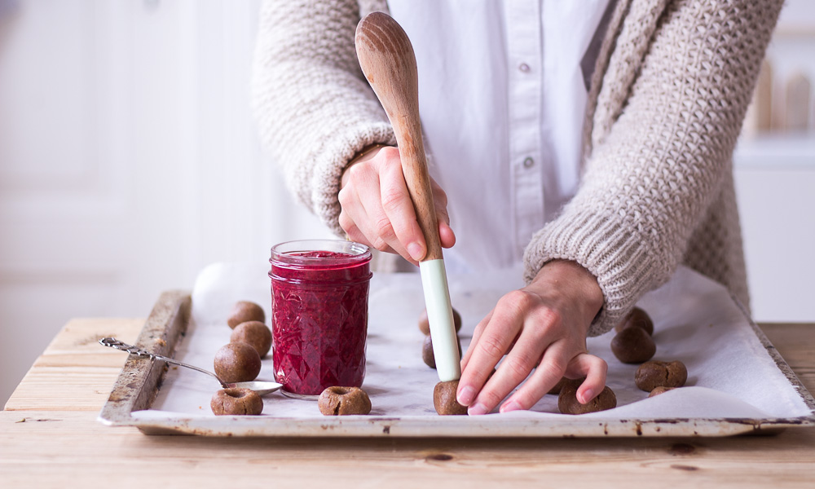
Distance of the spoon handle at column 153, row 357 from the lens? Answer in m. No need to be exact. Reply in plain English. The spoon handle at column 153, row 357 has a depth from the camera of 0.84 metres.
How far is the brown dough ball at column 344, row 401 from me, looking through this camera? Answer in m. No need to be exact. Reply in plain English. The distance from the camera to the brown dough ball at column 344, row 401 comes out to 0.78 metres.
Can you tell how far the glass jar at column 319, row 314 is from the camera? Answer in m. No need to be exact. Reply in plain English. Looking through the camera, the glass jar at column 319, row 314 is about 0.83 metres away.
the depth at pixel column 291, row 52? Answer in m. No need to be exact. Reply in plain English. The distance from the camera to pixel column 291, row 52 comes out to 1.04 metres.
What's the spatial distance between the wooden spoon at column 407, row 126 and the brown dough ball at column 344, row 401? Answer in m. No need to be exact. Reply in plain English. Measured point to point, the wooden spoon at column 407, row 126 and the brown dough ball at column 344, row 401 are 0.19 metres apart.
